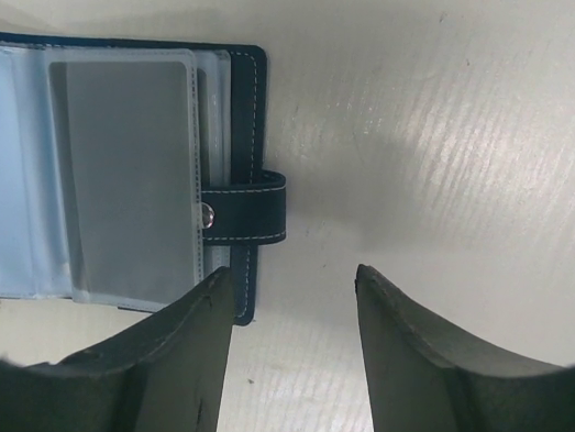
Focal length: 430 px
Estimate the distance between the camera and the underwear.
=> I don't see the underwear anywhere in the frame.
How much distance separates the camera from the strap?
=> 139 mm.
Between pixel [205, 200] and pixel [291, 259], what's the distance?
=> 40 mm.
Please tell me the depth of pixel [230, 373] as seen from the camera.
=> 176 mm.
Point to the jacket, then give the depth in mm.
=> I don't see any jacket in this image.
